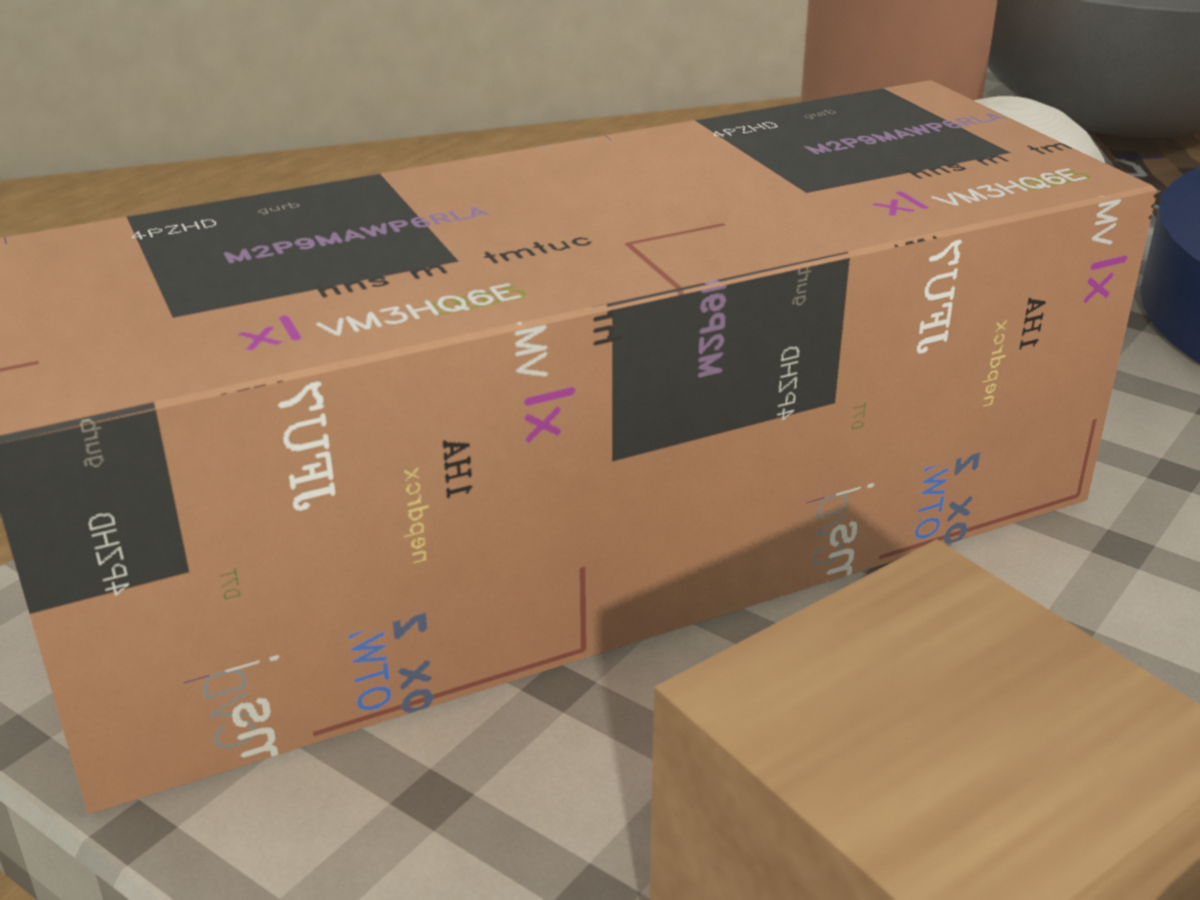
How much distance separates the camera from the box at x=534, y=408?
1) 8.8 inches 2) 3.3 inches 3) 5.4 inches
1
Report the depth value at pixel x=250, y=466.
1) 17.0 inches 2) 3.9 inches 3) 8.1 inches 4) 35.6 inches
3
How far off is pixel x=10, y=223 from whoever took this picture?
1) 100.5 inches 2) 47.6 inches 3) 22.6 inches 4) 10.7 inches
1
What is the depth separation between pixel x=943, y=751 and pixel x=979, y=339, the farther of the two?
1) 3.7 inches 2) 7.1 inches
1
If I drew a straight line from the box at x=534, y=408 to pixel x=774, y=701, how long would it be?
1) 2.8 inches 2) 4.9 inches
1
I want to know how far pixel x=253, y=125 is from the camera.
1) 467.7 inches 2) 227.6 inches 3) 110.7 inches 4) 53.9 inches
3
